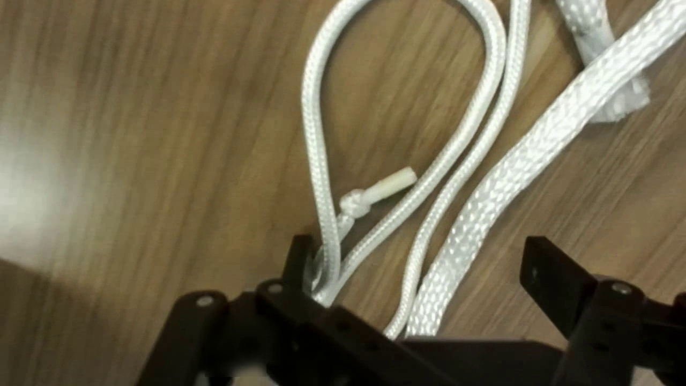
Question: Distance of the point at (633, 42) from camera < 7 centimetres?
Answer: no

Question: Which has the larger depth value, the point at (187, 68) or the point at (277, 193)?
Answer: the point at (277, 193)

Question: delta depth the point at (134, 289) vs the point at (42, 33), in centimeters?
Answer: about 3.5 centimetres

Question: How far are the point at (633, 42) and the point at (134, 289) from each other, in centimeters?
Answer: about 20.5 centimetres

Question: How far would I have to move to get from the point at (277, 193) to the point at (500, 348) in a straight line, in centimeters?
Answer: about 9.4 centimetres

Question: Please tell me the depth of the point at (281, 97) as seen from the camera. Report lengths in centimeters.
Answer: about 13.9 centimetres

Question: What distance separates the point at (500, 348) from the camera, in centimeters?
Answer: about 9.3 centimetres

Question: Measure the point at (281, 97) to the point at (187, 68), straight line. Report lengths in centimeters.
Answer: about 3.2 centimetres

